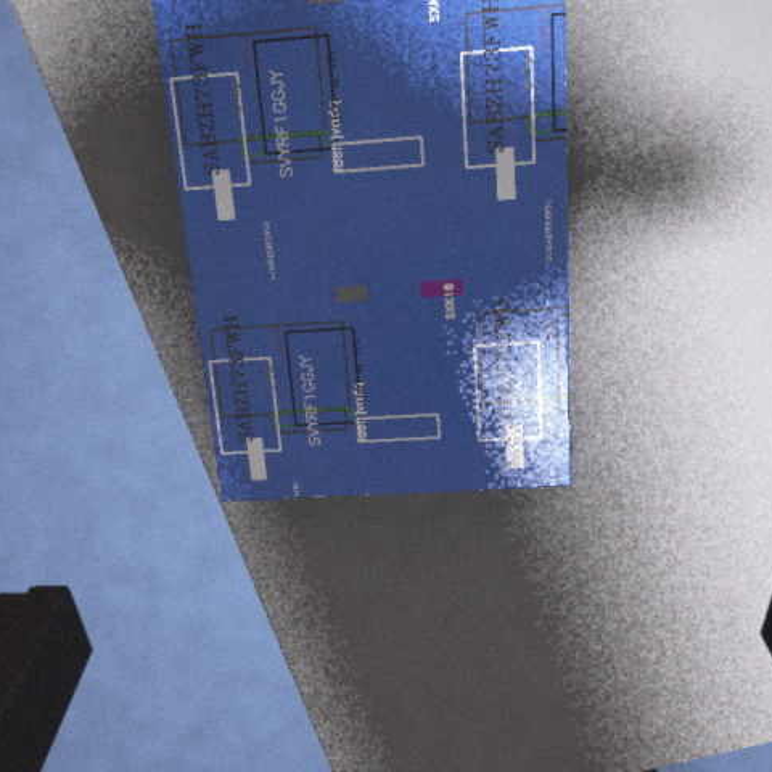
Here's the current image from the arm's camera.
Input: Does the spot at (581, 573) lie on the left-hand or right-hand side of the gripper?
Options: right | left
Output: right
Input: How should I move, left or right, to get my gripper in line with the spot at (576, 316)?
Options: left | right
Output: right
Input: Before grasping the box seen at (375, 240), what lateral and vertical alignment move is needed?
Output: 0.4 inches to the left, then 0.1 inches up
